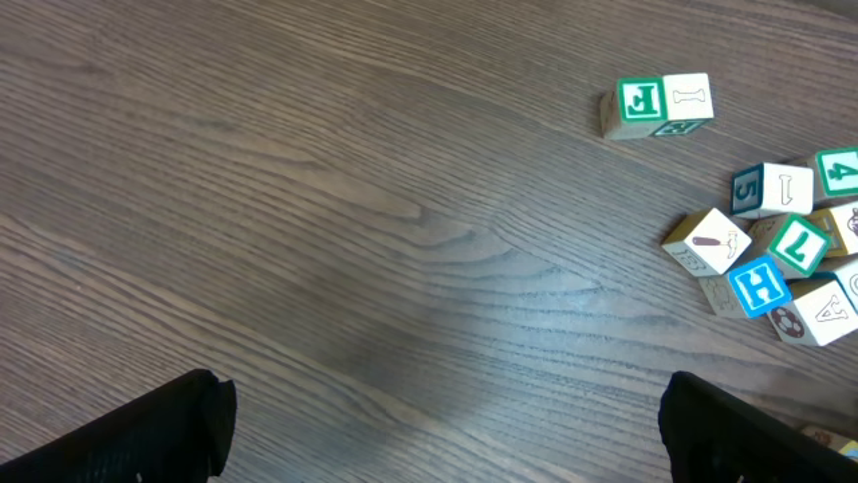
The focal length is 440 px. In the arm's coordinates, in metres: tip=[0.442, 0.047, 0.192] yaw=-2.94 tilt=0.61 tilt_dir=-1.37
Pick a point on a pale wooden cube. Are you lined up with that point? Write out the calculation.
Pale wooden cube: at (707, 242)
Spot straight below the gripper: (426, 340)
Gap right in the picture ≈ 0.171 m
Gap up in the picture ≈ 0.062 m
Picture right, in the arm's axes = (cos(yaw), sin(yaw)) = (cos(-2.94), sin(-2.94)) = (-0.980, -0.200)
Picture up, in the arm's axes = (-sin(yaw), cos(yaw)) = (0.200, -0.980)
Move = gap right · picture right + gap up · picture up = 0.171 · (-0.980, -0.200) + 0.062 · (0.200, -0.980) = (-0.155, -0.095) m
New position = tip + move = (0.442, 0.047) + (-0.155, -0.095) = (0.287, -0.048) m
Length of the move = √((-0.155)² + (-0.095)²) = 0.182 m
Lined up (within 0.02 m)? 0.182 ≥ 0.02, so no
